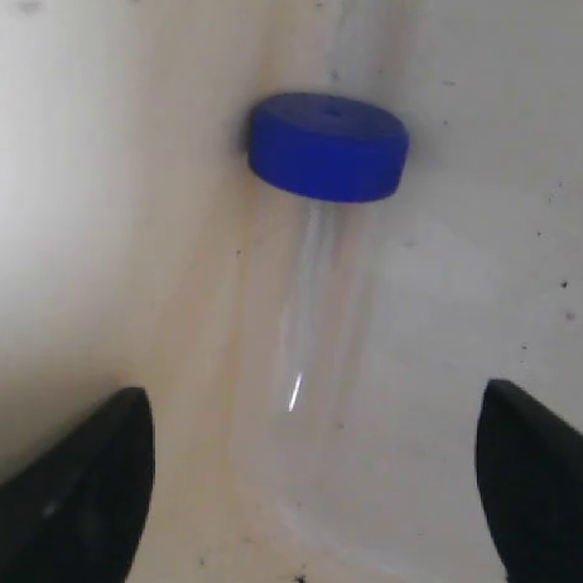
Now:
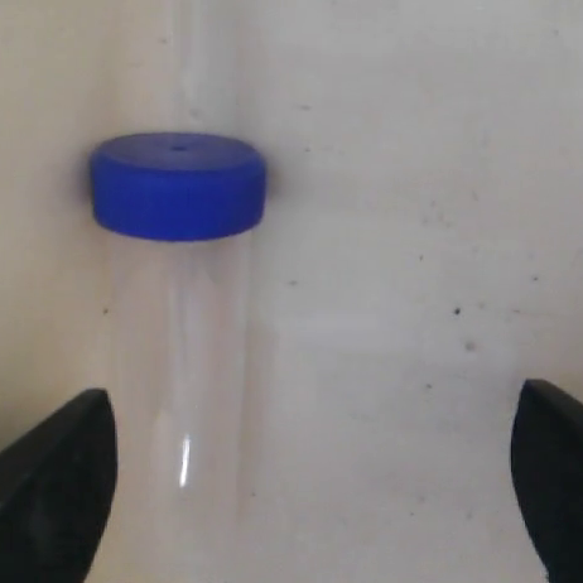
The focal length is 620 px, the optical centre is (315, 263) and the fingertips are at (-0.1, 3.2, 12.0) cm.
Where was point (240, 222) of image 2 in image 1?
[380, 190]
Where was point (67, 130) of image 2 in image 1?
[235, 84]
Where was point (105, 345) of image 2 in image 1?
[234, 283]
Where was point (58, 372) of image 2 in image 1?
[193, 302]
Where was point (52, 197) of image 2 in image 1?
[216, 145]
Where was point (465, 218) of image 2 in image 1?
out of view
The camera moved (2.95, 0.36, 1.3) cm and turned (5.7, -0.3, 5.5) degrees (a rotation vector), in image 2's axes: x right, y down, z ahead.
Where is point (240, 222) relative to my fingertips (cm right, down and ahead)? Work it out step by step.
Match in image 1: (380, 190)
Lens distortion: small
Corrected for the turn = (380, 190) rotated by (-5.7, 0.3, -5.5) degrees = (378, 246)
Parallax in x = 378 − 240 = 138 px
Pixels from centre = 378 − 315 = 63 px
Depth = (focal length × move right − pixels from centre × move ahead) / parallax = (620 × 2.95 − 63 × 1.3) / 138 = (1829 − 81.9) / 138 = 1747.1 / 138 = 12.7 cm
Right of the camera = (x − centre x) × depth / focal length = (240 − 315) × 12.7 / 620 = -1.5 cm
Down from the camera = (y − centre y) × depth / focal length = (222 − 263) × 12.7 / 620 = -0.8 cm
Offset = (right, down, depth) − fingertips = (-1.5, -0.8, 12.7) − (-0.1, 3.2, 12.0) = (-1.4, -4.0, 0.7) cm
Is that point where the fingertips would close? no
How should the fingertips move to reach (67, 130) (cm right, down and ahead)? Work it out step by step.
Match in image 1: (235, 84)
Lens distortion: small
Corrected for the turn = (235, 84) rotated by (-5.7, 0.3, -5.5) degrees = (227, 157)
Parallax in x = 227 − 67 = 160 px
Pixels from centre = 227 − 315 = -88 px
Depth = (focal length × move right − pixels from centre × move ahead) / parallax = (620 × 2.95 − (-88) × 1.3) / 160 = (1829 − (-114.4)) / 160 = 1943.4 / 160 = 12.1 cm
Right of the camera = (x − centre x) × depth / focal length = (67 − 315) × 12.1 / 620 = -4.8 cm
Down from the camera = (y − centre y) × depth / focal length = (130 − 263) × 12.1 / 620 = -2.6 cm
Offset = (right, down, depth) − fingertips = (-4.8, -2.6, 12.1) − (-0.1, 3.2, 12.0) = (-4.7, -5.8, 0.1) cm
Is that point where the fingertips would close? no
